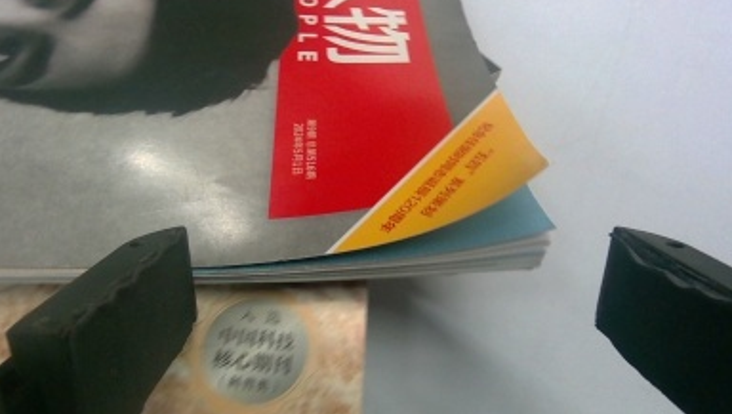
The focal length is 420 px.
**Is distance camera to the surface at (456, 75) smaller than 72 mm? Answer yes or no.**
No

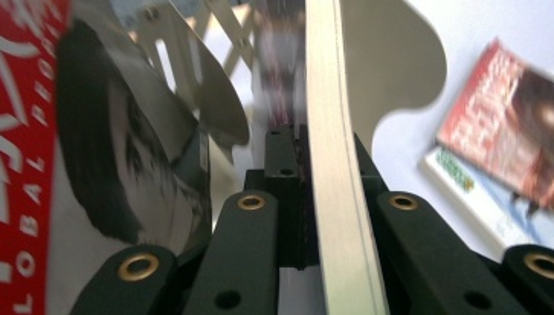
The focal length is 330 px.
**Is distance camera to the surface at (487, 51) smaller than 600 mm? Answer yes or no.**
Yes

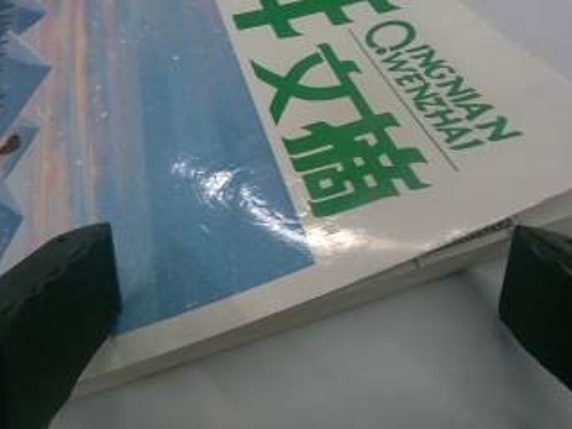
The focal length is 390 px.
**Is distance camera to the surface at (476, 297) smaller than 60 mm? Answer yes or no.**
No

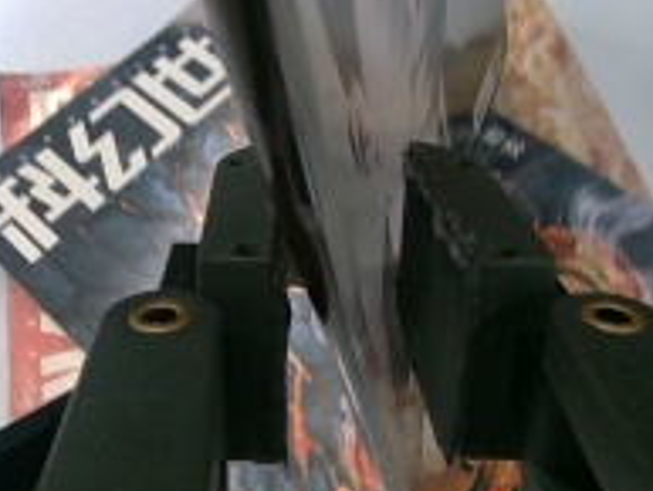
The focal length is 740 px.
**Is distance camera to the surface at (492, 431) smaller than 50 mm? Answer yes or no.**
No

